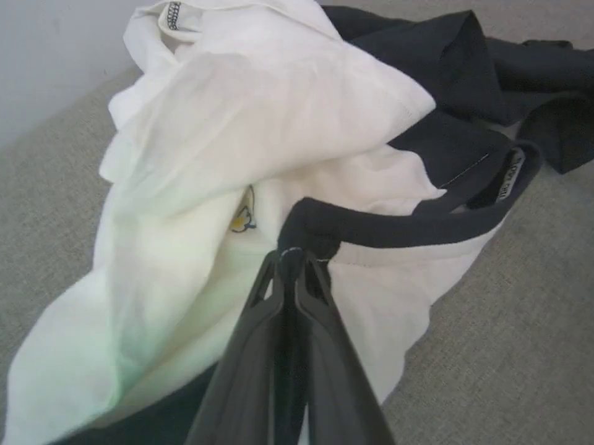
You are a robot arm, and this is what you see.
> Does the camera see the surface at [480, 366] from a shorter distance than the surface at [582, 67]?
yes
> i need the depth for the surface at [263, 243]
14.6 centimetres
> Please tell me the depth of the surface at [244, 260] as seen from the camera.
14.6 centimetres
